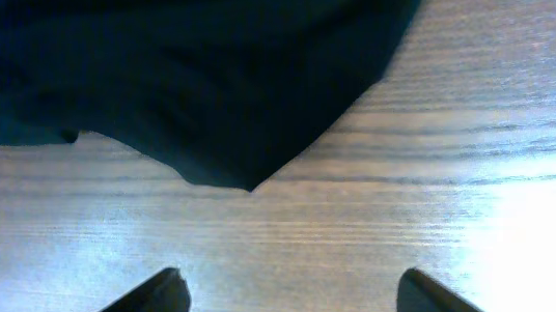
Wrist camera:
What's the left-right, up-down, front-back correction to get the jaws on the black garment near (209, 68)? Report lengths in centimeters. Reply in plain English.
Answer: 3.4 centimeters to the left, 4.9 centimeters up and 6.9 centimeters forward to reach the black garment near (209, 68).
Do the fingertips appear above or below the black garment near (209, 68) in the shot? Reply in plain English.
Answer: In the shot, the fingertips are below the black garment near (209, 68).
